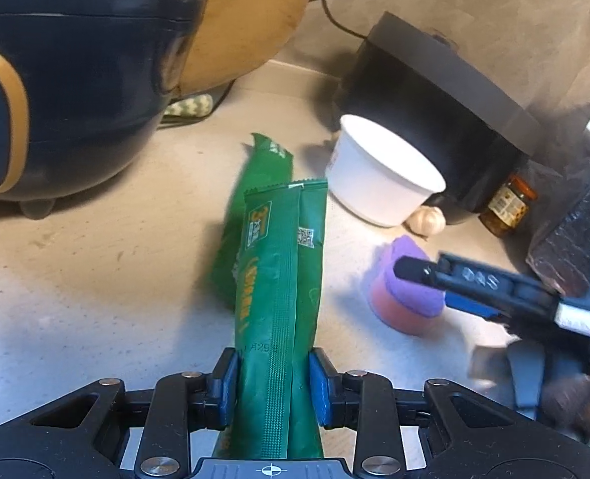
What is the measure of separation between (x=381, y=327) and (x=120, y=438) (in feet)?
0.89

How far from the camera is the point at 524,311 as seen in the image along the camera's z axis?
19.4 centimetres

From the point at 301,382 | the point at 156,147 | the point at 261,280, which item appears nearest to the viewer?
the point at 301,382

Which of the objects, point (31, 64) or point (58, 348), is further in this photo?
point (58, 348)

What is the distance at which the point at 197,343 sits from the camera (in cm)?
22.7

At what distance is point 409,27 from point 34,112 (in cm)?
51.6

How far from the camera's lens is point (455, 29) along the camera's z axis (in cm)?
71.0

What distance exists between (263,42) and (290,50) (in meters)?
0.23

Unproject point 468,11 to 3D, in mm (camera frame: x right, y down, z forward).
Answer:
(408, -535, 672)

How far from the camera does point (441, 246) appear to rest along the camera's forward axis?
50.0 centimetres

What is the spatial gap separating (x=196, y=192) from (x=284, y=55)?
1.394 ft

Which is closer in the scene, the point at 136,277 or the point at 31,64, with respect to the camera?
the point at 31,64

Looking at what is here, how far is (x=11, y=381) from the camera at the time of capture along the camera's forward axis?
148 millimetres

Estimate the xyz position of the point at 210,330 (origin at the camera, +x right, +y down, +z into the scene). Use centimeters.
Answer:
(-5.6, 6.1, 23.9)

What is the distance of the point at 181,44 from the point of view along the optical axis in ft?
0.70

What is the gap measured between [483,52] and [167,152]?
718 millimetres

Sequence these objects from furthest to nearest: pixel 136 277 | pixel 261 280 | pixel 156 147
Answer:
pixel 156 147 → pixel 136 277 → pixel 261 280

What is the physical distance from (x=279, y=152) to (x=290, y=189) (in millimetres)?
217

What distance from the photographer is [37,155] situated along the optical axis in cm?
17.6

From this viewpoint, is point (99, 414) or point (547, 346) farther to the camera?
point (547, 346)

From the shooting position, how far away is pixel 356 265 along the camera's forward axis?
36.6 cm

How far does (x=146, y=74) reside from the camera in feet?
0.66

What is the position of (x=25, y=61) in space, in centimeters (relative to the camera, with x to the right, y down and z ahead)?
(-13.4, -9.5, 13.5)
